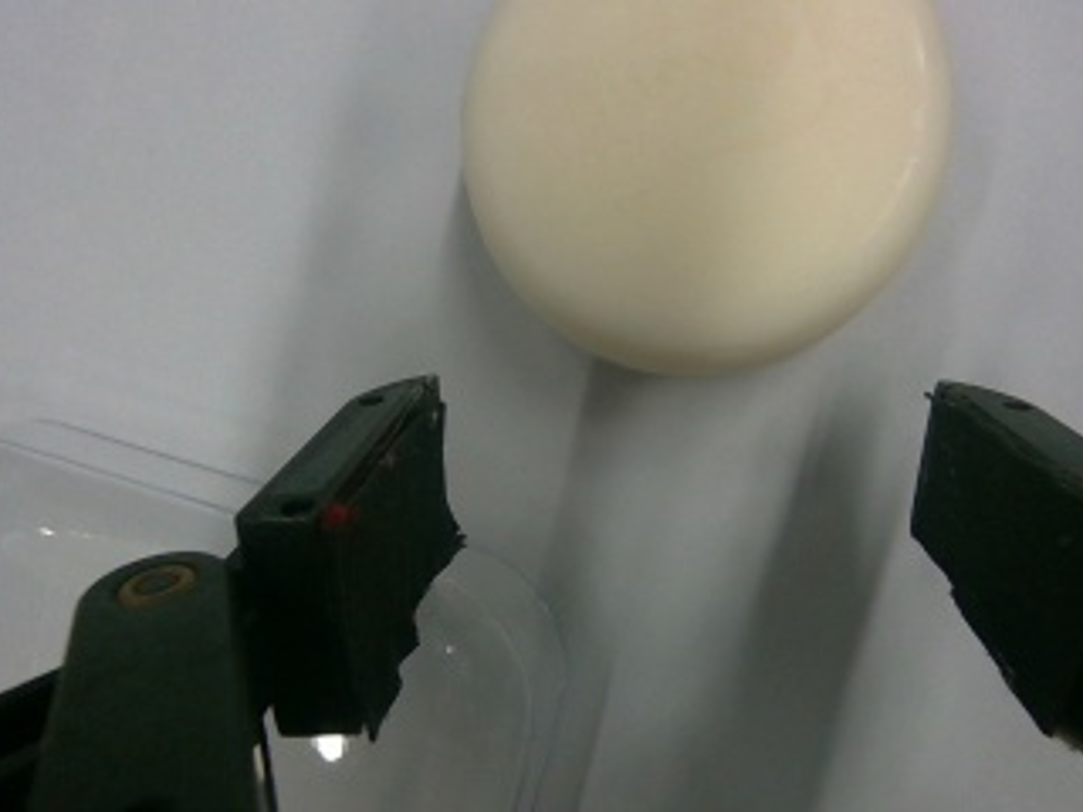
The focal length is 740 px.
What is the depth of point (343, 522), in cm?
6.8
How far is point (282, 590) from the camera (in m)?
0.067
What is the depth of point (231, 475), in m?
0.141
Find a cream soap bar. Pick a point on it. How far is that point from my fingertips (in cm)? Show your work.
Where the fingertips would meet: pixel (682, 448), depth: about 11.2 cm
Cream soap bar: pixel (705, 177), depth: about 9.0 cm
Ahead = object depth - fingertip depth = 9.0 - 11.2 = -2.2 cm
Right of the fingertips: about 0.1 cm
Down from the fingertips: about -3.5 cm
Straight-line distance = sqrt(ahead^2 + right^2 + down^2) = sqrt((-2.2)^2 + 0.1^2 + (-3.5)^2) = 4.1 cm
